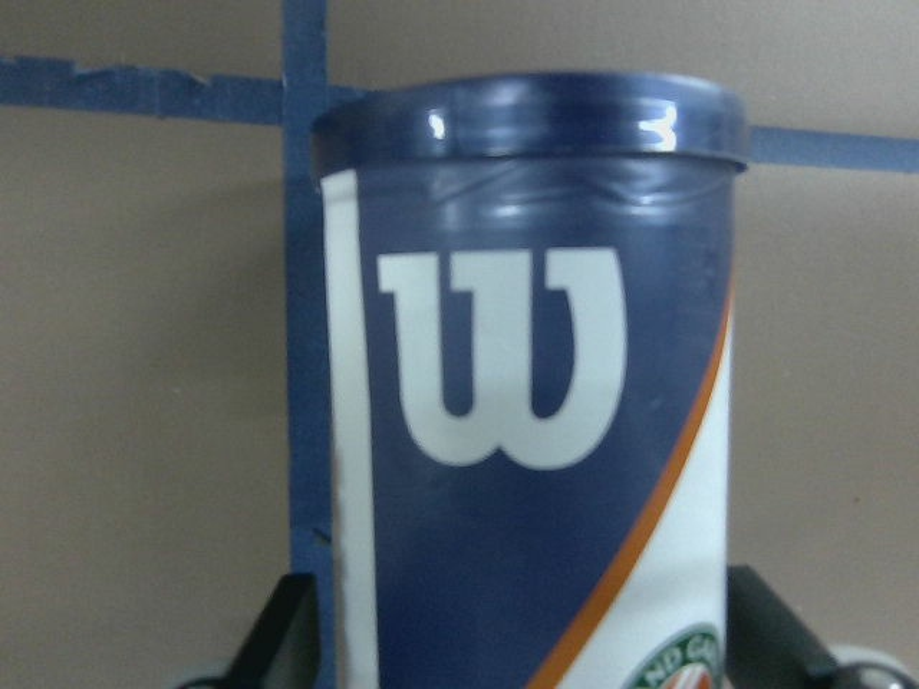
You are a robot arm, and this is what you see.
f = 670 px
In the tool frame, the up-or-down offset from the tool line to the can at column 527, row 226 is 0.082 meters up.
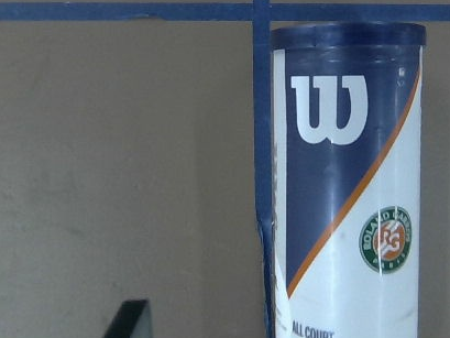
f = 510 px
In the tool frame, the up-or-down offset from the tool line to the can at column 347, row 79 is 0.070 meters up.
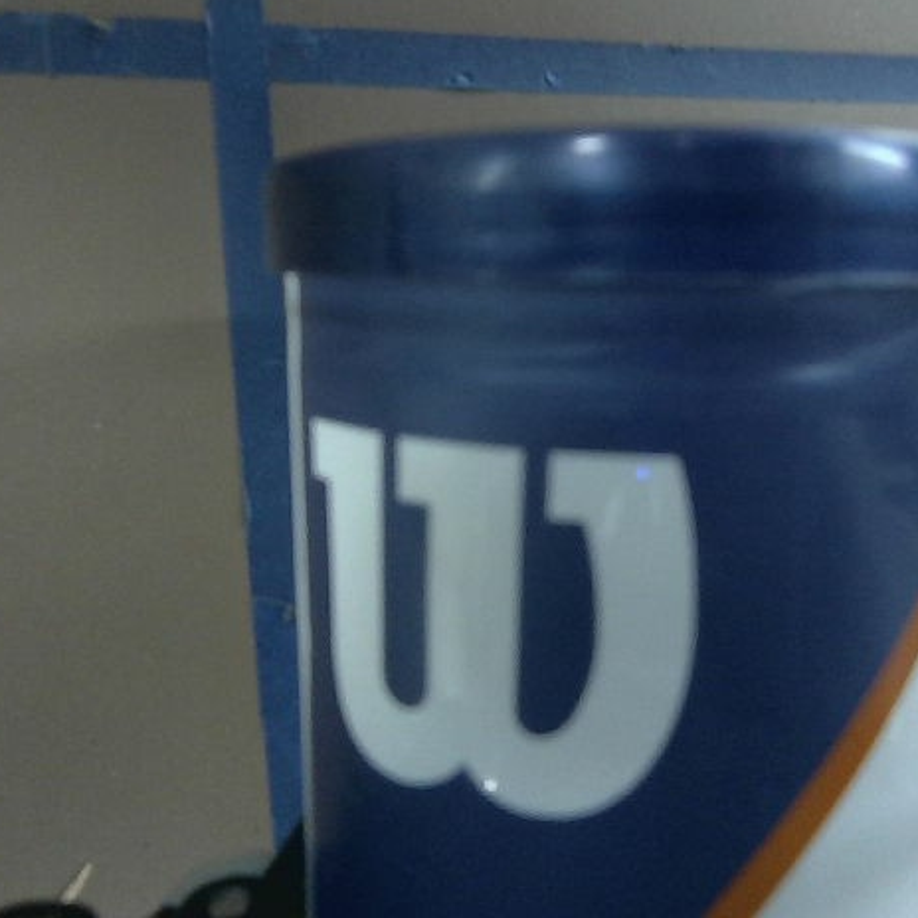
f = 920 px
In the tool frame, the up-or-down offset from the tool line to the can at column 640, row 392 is 0.065 meters up.
